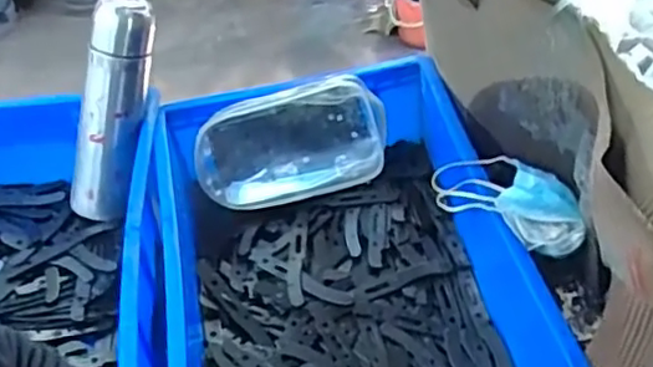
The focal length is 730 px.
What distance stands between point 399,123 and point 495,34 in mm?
238

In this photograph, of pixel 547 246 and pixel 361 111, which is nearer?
pixel 547 246

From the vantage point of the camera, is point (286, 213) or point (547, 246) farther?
point (286, 213)

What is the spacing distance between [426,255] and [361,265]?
0.064 meters

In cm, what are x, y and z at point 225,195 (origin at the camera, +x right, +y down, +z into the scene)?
(-10.7, 1.2, 75.4)

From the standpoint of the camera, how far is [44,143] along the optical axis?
2.561 ft

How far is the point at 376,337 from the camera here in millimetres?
670

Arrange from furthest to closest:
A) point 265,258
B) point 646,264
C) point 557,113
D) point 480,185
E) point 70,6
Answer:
point 70,6 → point 265,258 → point 480,185 → point 557,113 → point 646,264

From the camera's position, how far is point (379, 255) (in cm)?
73.3

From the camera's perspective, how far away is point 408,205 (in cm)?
76.4

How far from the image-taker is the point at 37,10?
2.037 metres

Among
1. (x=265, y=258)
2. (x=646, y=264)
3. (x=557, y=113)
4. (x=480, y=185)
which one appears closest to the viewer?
(x=646, y=264)

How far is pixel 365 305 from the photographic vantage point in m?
0.691

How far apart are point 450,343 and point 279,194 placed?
22.5cm

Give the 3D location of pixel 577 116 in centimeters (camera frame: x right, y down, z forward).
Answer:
(18.4, -5.1, 55.0)

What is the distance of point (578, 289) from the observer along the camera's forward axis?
2.142 feet

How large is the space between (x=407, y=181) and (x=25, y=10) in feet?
5.485

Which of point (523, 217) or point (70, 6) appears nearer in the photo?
point (523, 217)

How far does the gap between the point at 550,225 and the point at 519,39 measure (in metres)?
0.153

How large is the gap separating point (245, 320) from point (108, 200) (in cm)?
20.1

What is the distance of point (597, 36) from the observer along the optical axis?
0.482m

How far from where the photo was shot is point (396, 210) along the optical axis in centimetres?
75.8

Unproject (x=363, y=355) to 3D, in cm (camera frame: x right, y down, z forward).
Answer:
(3.1, 15.1, 66.0)
